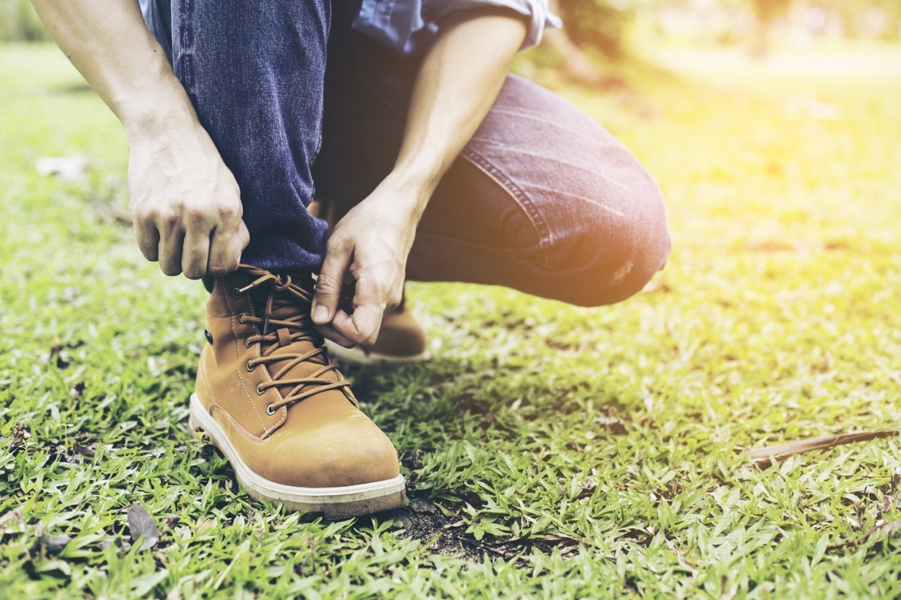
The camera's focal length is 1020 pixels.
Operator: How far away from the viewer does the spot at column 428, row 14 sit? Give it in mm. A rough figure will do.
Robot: Around 1022 mm.
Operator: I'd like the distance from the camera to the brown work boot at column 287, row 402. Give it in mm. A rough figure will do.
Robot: It's 894 mm away.
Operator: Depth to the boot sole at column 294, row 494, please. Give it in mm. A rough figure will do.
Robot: I'd estimate 865 mm.
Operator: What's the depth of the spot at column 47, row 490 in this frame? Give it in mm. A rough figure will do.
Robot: 873 mm or so.
